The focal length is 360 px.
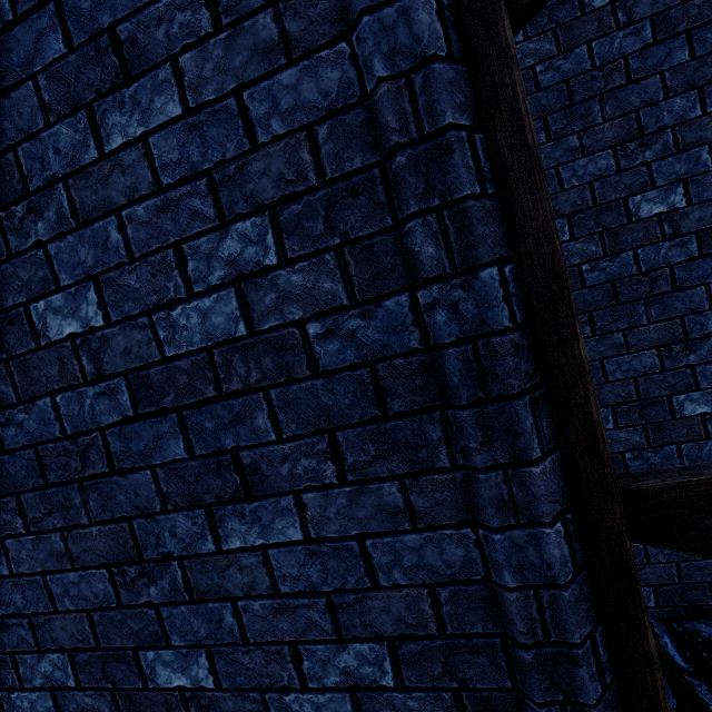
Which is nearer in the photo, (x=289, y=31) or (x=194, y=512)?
(x=289, y=31)

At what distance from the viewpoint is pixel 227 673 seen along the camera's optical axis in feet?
4.60

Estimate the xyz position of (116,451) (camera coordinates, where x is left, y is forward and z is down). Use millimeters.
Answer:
(946, 1405, 375)

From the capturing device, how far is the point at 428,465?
3.66 feet

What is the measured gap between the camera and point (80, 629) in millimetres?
1566

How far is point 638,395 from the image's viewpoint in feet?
8.91

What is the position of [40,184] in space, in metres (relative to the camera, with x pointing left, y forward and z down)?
(1.19, 1.34, -0.65)

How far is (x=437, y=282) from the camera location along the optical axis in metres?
1.00

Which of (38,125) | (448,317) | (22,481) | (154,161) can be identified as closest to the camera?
(448,317)

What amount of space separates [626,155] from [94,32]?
316 cm

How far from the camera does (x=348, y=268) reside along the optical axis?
110cm

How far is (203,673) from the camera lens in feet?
4.69

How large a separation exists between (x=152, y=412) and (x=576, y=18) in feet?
12.2

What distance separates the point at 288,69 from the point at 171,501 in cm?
154

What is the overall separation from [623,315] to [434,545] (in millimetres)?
2509

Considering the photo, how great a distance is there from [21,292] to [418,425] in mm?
1637

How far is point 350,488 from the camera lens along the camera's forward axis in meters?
1.19

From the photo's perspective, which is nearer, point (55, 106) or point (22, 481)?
point (55, 106)

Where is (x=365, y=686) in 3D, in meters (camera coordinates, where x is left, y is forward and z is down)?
(-0.03, 1.26, 1.17)

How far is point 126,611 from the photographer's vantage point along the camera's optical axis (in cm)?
149

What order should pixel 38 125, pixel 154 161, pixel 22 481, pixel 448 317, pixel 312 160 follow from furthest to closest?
pixel 22 481, pixel 38 125, pixel 154 161, pixel 312 160, pixel 448 317

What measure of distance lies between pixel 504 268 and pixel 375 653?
1348 millimetres

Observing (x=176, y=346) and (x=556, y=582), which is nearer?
(x=556, y=582)
